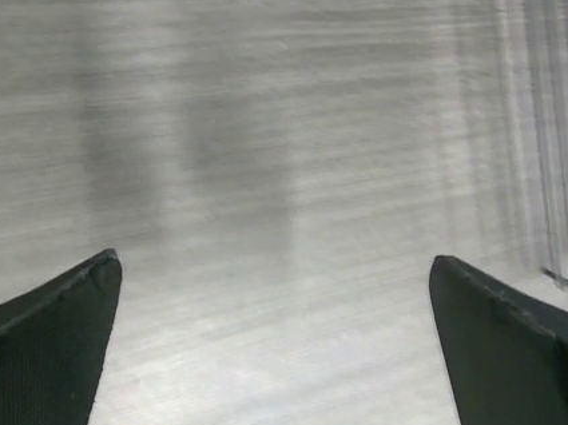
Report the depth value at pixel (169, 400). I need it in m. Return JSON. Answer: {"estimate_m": 0.231}
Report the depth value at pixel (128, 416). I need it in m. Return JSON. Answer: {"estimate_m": 0.226}
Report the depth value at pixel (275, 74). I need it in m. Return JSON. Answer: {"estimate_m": 0.230}
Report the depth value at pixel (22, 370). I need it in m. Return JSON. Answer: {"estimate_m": 0.094}
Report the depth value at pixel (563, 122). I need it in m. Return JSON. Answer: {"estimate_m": 0.287}
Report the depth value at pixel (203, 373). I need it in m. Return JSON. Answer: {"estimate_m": 0.235}
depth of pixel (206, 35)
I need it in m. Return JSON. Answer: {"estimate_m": 0.218}
